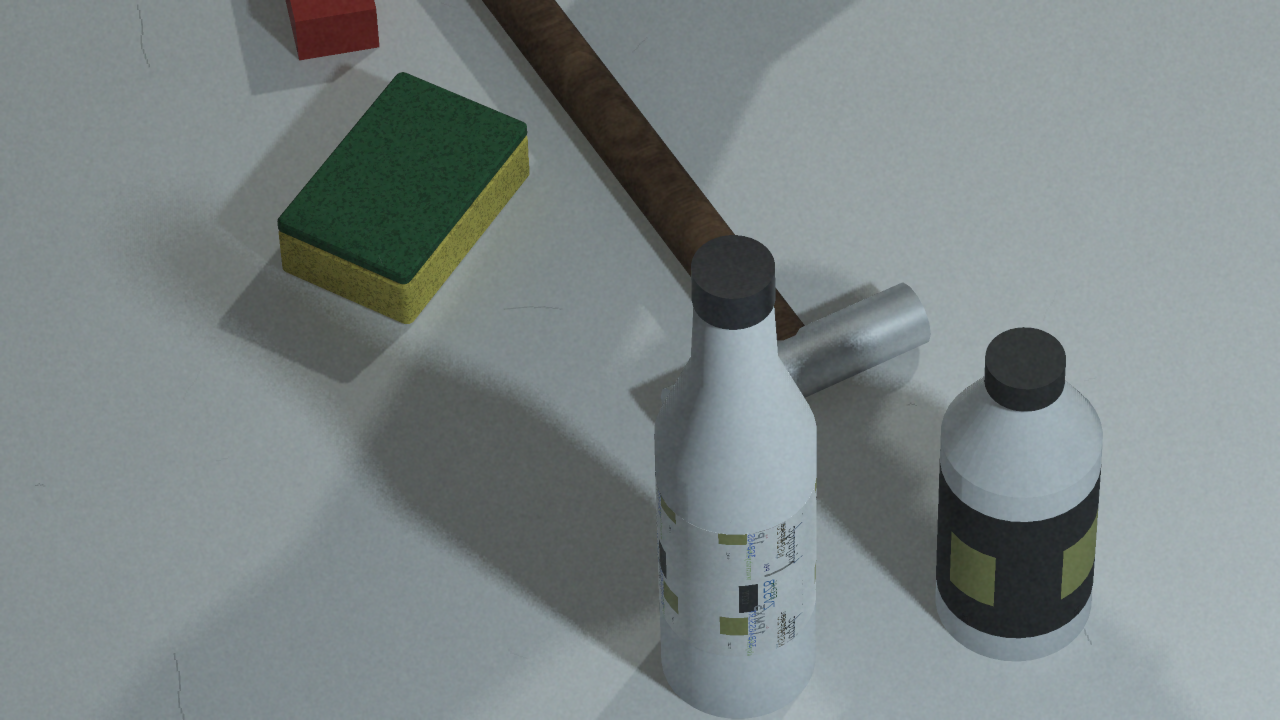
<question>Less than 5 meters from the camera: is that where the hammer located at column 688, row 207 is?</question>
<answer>yep</answer>
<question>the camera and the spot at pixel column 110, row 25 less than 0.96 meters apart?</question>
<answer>nope</answer>
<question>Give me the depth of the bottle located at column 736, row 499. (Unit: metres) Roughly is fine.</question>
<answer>2.0 meters</answer>
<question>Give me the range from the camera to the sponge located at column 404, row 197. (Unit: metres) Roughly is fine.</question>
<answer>2.2 meters</answer>
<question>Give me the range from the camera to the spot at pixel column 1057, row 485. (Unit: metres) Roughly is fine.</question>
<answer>2.0 meters</answer>
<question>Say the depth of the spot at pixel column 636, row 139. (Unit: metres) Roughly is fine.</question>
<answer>2.2 meters</answer>
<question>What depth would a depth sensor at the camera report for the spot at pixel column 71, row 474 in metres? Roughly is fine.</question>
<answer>2.2 meters</answer>
